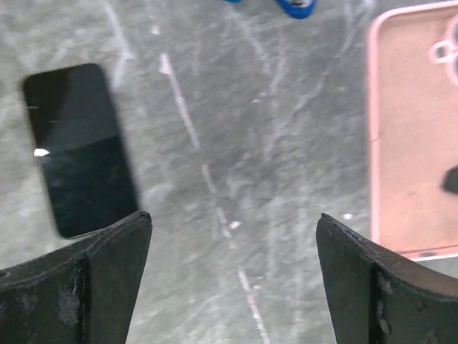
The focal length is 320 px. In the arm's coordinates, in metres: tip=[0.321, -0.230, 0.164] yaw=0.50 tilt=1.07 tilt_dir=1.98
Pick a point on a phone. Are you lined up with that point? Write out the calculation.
Phone: pixel (79, 144)
Spot straight below the gripper: (211, 226)
Offset right in the picture ≈ -0.117 m
Offset up in the picture ≈ 0.069 m
Picture right, in the arm's axes = (cos(yaw), sin(yaw)) = (cos(0.50), sin(0.50)) = (0.878, 0.479)
Picture up, in the arm's axes = (-sin(yaw), cos(yaw)) = (-0.479, 0.878)
Move = offset right * picture right + offset up * picture up = -0.117 * (0.878, 0.479) + 0.069 * (-0.479, 0.878) = (-0.136, 0.005) m
Goal = tip + move = (0.321, -0.230) + (-0.136, 0.005) = (0.185, -0.225) m
Length of the move = sqrt((-0.136)^2 + 0.005^2) = 0.136 m
Lined up (within 0.02 m)? 0.136 >= 0.02, so no
